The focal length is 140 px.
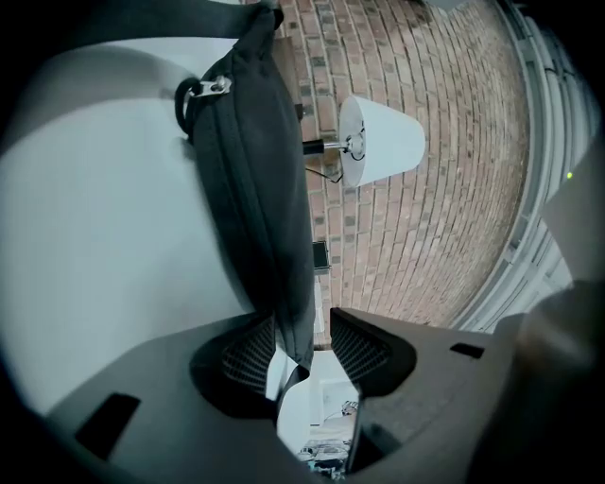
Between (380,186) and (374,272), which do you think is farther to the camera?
(374,272)

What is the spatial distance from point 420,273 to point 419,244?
231 millimetres

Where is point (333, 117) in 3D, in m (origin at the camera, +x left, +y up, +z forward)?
(-0.091, 0.382, 0.357)

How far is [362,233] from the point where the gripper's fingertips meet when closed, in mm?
515

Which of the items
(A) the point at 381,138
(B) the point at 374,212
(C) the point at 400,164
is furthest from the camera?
(B) the point at 374,212

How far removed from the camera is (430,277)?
708 millimetres

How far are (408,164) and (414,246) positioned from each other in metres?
0.475

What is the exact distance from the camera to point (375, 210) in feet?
1.675

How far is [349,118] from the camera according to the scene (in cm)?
32.1

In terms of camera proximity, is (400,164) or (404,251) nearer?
(400,164)

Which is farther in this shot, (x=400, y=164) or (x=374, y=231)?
(x=374, y=231)

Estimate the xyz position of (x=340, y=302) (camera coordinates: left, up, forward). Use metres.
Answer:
(-0.218, -0.361, 0.789)

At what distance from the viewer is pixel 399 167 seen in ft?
0.925

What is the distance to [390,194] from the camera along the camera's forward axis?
47.7cm

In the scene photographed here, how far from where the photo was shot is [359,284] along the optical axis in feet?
2.337

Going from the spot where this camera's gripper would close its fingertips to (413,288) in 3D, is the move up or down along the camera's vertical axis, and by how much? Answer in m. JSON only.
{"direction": "down", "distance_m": 0.252}

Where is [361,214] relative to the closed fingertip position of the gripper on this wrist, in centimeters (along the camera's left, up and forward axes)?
(-21.3, 15.6, 41.0)

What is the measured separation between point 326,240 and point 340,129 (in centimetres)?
39.9

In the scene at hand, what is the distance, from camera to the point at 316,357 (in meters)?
1.000

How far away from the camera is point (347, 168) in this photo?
0.391 metres

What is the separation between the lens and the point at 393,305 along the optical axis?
83.5cm

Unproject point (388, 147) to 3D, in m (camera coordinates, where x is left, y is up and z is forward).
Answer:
(-0.169, 0.184, 0.229)

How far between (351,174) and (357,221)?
21.2 centimetres

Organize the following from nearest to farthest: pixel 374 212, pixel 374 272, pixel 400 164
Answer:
pixel 400 164
pixel 374 212
pixel 374 272

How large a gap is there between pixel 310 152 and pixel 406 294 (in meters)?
0.980

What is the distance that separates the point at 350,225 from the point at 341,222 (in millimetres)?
38
